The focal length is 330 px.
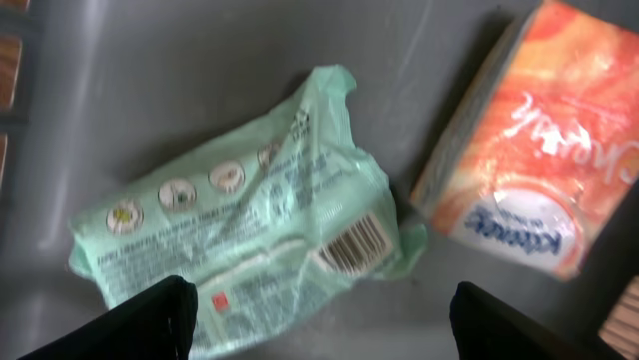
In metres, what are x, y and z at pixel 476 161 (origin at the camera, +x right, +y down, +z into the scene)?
(0.049, -0.006, 0.101)

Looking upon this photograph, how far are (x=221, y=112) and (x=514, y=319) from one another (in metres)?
0.121

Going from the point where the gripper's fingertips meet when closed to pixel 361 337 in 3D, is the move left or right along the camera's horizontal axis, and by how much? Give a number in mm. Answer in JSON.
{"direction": "right", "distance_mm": 19}

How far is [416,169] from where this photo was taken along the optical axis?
0.129 meters

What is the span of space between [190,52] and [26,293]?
13.8cm

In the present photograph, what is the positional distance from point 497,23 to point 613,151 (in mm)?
57

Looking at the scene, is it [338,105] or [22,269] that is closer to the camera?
[338,105]

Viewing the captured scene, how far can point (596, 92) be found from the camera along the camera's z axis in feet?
0.302

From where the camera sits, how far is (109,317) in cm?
6.7

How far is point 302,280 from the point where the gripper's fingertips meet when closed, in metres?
0.020

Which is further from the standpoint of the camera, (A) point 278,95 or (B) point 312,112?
(A) point 278,95

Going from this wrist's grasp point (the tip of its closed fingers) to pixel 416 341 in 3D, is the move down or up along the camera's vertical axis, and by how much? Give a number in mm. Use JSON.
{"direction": "down", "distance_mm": 37}

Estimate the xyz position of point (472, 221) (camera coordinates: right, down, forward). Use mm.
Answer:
(49, 13, 105)

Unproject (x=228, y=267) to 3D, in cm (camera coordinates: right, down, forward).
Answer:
(-3.3, 3.1, 11.5)

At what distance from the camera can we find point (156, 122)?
0.138m

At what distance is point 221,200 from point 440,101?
90 mm

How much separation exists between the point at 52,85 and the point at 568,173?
0.636ft

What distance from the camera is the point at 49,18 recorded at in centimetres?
12.5

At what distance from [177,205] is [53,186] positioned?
7.5cm

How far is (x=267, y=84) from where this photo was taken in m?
0.130

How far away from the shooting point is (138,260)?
11.3cm

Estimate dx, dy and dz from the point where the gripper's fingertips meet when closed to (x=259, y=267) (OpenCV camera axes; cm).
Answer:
(-2.1, -0.3, 2.0)

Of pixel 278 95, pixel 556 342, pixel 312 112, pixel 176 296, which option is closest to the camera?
pixel 556 342

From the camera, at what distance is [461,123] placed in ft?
0.358

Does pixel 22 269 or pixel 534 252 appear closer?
pixel 534 252

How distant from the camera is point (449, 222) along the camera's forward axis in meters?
0.108

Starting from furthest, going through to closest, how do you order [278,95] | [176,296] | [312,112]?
[278,95] > [312,112] > [176,296]
